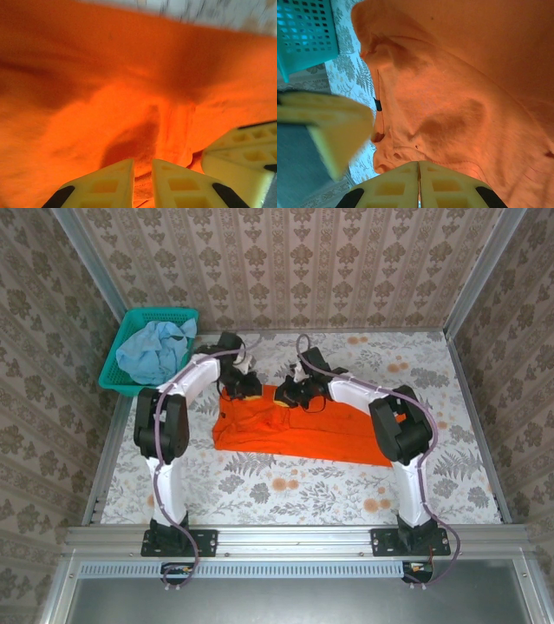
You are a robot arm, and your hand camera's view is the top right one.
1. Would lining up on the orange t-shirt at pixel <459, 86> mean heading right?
Yes.
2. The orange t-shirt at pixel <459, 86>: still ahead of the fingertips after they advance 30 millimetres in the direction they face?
Yes.
